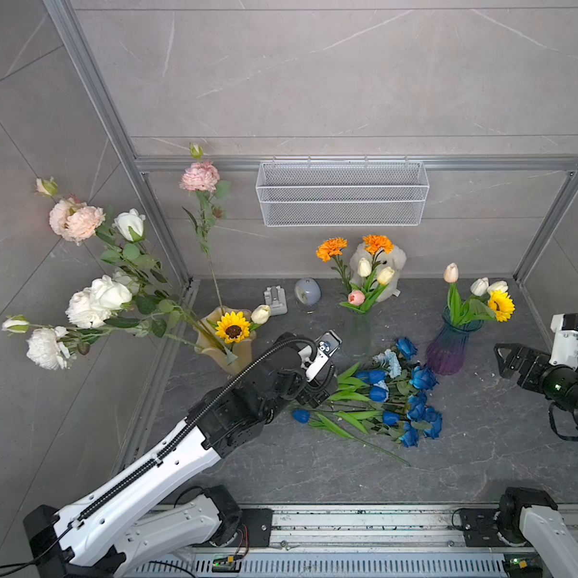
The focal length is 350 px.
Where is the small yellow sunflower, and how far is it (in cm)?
(233, 328), 77.8 cm
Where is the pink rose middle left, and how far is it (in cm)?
(199, 176), 74.8 cm
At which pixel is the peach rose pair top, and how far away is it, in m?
(73, 219), 0.625 m
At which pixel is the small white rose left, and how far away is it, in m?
(44, 347), 0.526 m
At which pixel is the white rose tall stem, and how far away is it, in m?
(130, 223), 0.701 m
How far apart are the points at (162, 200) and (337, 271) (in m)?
0.595
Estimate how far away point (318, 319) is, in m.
1.122
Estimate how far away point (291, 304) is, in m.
1.157
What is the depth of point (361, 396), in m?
0.863
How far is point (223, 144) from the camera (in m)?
0.912
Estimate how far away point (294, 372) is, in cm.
50.9
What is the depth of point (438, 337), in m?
0.926
